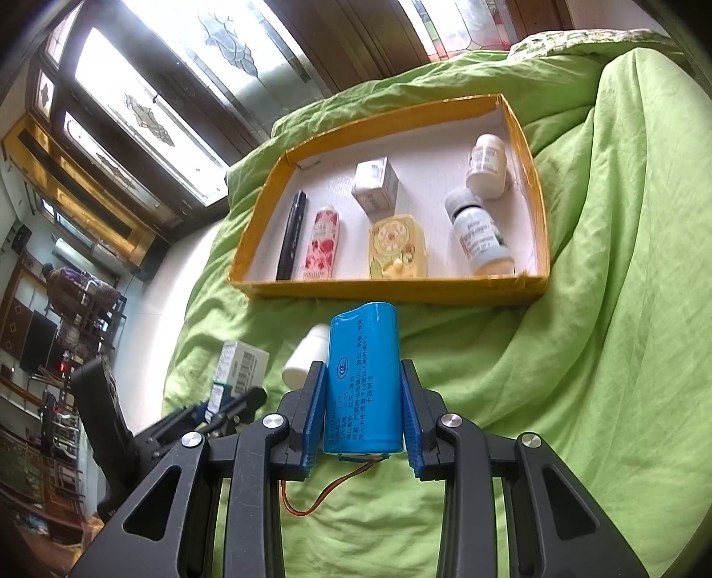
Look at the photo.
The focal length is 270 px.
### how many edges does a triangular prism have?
9 edges

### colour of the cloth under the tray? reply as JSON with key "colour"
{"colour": "green"}

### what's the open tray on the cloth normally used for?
It's used for holding and organising small items.

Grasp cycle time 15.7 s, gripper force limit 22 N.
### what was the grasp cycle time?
15.7 s

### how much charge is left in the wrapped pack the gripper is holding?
Can't tell from the photo.

### Say how far the yellow tray at (x=392, y=291) is from the spot at (x=530, y=192). [millimetres] Leave out the unit.
147

